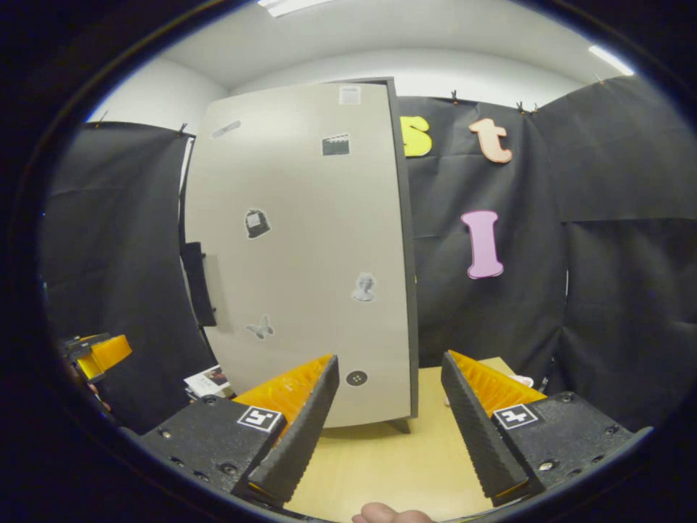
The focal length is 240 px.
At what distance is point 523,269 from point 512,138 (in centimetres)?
56.6

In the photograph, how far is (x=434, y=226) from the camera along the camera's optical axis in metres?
0.67

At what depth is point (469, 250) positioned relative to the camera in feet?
2.10

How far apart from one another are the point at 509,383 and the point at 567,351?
35.63 inches

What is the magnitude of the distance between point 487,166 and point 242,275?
791 millimetres

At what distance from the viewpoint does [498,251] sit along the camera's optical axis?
62.0cm

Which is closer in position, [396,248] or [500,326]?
[396,248]

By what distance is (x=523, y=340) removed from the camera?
0.60 meters

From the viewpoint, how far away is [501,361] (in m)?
0.54

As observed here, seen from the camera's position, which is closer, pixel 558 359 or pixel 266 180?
pixel 266 180

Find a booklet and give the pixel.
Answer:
(208,381)

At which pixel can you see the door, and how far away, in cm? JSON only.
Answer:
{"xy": [303, 254], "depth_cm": 28.6}

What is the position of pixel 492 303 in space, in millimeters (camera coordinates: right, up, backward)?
(450, -152, -625)

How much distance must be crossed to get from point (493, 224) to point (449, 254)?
0.19 meters

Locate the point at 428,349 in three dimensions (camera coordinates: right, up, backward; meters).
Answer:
(0.248, -0.318, -0.666)

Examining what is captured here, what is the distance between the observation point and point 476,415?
0.07 meters

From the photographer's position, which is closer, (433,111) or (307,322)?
(307,322)

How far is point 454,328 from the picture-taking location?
2.132 ft

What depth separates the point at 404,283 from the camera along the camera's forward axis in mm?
296
